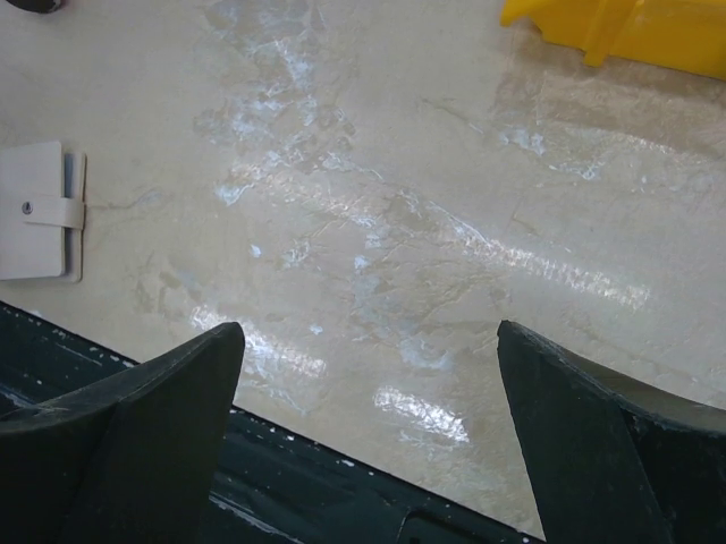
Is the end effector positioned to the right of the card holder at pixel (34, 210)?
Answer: Yes
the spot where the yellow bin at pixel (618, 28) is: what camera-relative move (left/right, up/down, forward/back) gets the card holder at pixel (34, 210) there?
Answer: Right: 0.379 m, up: 0.073 m, back: 0.113 m
